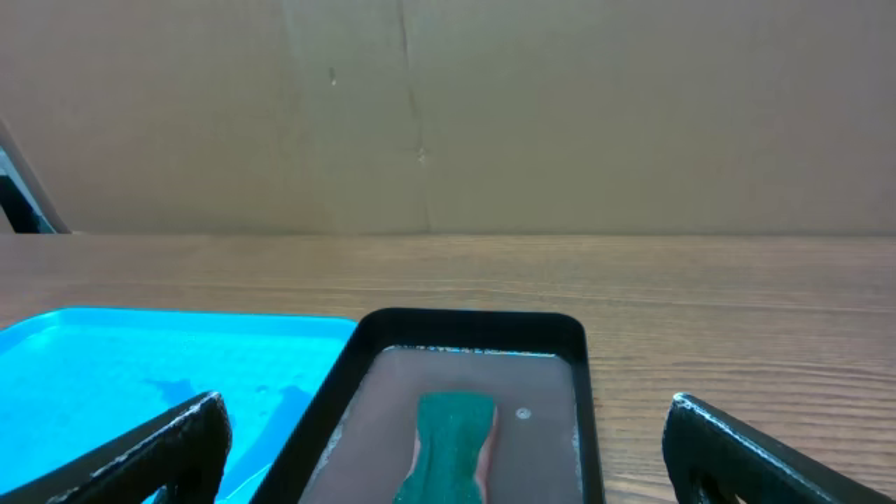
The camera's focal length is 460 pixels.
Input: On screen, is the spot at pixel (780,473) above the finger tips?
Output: no
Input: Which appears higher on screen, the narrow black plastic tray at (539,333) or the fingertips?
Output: the narrow black plastic tray at (539,333)
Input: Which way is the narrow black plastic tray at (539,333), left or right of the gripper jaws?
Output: right
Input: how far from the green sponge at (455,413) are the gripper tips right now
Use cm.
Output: 23.6
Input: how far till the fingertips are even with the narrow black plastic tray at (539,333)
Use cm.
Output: 24.6
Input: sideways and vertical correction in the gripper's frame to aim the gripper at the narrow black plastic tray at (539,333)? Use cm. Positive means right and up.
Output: 7.8, -15.0
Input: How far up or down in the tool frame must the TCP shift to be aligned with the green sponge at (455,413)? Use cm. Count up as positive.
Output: -16.4
